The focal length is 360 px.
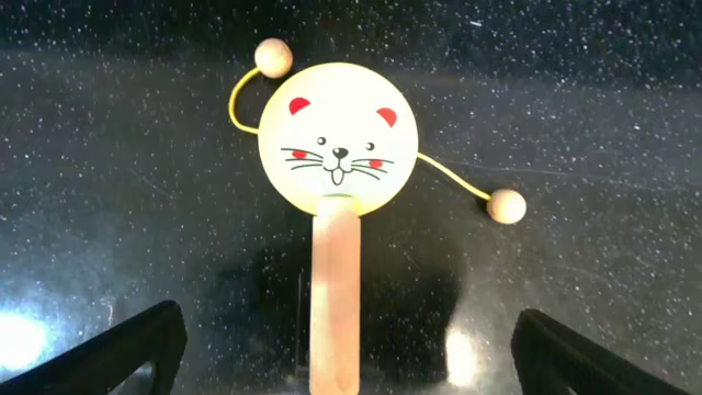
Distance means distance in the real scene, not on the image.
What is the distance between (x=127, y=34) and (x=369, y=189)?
0.096 metres

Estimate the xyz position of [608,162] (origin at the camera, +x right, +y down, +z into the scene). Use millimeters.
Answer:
(95, -14, 131)

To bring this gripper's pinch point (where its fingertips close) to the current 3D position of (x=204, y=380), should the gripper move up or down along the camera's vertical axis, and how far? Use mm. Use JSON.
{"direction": "down", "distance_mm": 28}

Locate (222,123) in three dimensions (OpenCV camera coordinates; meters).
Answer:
(-0.043, -0.026, 0.121)

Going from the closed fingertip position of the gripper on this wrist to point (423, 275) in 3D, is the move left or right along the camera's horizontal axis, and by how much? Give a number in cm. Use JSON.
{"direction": "right", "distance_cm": 2.5}

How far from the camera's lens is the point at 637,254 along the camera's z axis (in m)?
0.130

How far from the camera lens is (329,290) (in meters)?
0.111

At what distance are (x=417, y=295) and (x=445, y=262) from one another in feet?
0.049

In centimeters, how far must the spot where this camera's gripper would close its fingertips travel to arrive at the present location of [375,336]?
2.8

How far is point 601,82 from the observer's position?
13.2 centimetres

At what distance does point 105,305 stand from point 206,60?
0.087 meters

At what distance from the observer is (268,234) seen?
120 millimetres

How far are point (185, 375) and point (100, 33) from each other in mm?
117

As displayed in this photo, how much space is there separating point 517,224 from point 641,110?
0.065 m

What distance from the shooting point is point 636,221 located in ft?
0.428

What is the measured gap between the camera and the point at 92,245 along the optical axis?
4.58 inches

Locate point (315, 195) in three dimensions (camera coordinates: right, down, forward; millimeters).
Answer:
(-11, -2, 115)

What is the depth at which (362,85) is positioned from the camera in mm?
120

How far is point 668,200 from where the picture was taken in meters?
0.132

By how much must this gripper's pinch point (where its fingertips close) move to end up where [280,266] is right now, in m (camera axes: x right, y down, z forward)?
(-0.023, -0.009, 0.021)

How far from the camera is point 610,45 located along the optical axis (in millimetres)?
132

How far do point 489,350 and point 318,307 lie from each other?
6.2 cm
